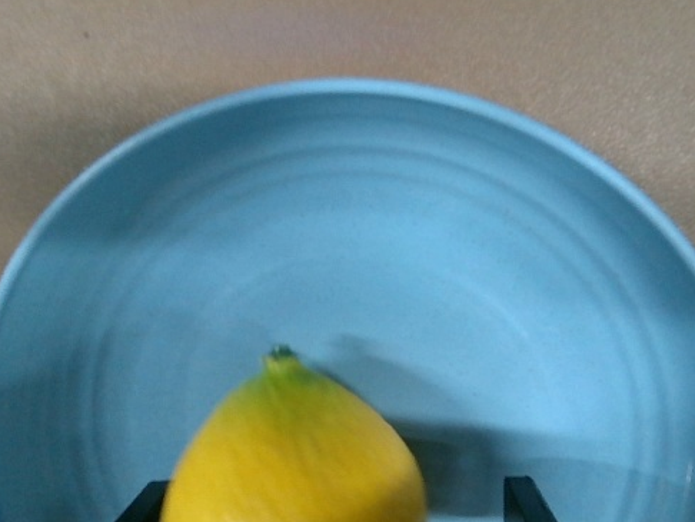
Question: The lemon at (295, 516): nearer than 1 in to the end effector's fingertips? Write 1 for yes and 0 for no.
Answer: 0

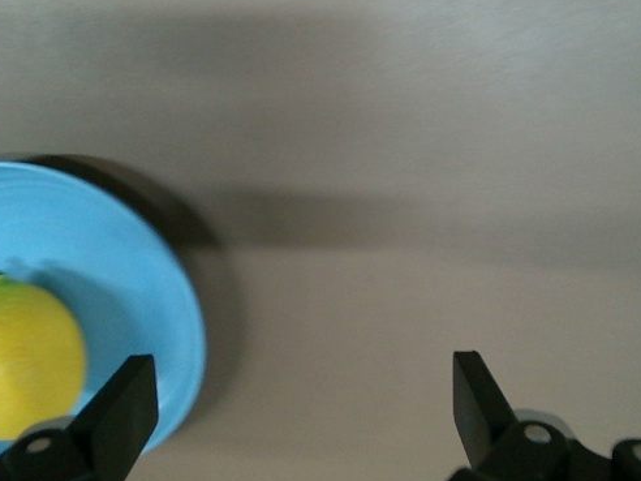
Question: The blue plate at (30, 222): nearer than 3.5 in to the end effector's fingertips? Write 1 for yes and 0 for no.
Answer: 0

